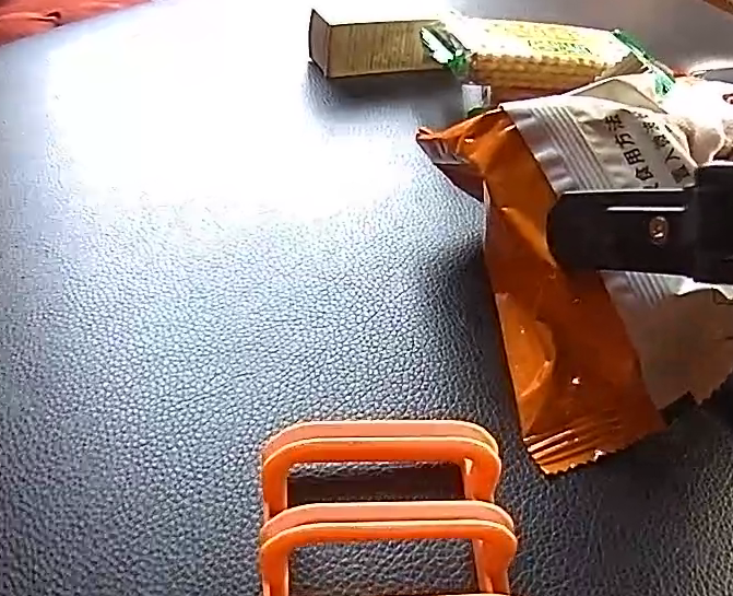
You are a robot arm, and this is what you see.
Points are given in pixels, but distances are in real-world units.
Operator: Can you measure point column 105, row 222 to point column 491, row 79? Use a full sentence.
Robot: The Euclidean distance from point column 105, row 222 to point column 491, row 79 measures 16 centimeters.
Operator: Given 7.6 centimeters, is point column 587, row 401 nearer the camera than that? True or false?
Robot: False.
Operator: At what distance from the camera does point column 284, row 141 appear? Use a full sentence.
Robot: From where the picture was taken, point column 284, row 141 is about 27 centimeters away.
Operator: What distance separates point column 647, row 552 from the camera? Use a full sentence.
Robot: Point column 647, row 552 sits 14 centimeters from the camera.
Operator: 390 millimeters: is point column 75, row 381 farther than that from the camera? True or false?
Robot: False.
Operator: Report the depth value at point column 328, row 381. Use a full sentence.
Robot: The depth of point column 328, row 381 is 17 centimeters.
